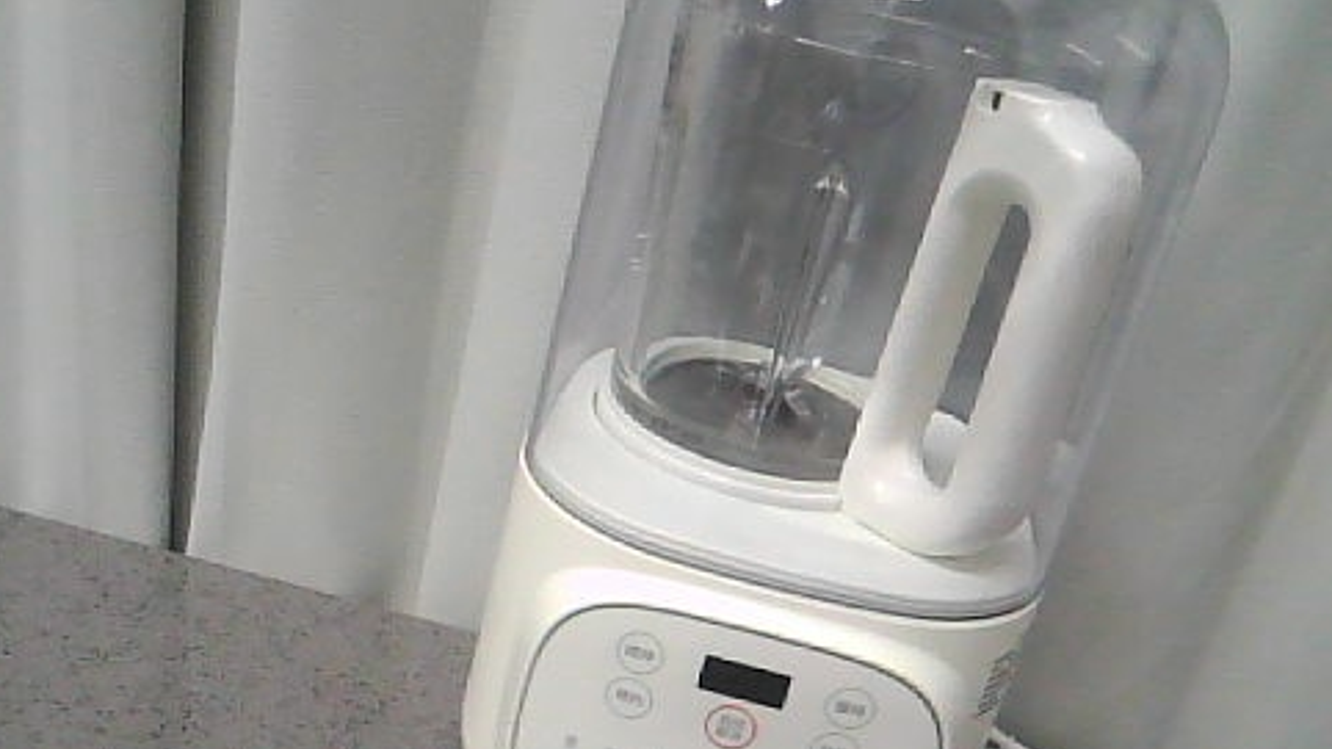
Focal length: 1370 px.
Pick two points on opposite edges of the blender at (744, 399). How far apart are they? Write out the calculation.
Actual size ≈ 20.3 cm
Edge pixels: (550, 353), (1074, 478)
Size in the image = √((1074 - 550)² + (478 - 353)²) = 539 px
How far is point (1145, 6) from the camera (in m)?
0.41
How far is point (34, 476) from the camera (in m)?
0.72
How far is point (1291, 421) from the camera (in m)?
0.60
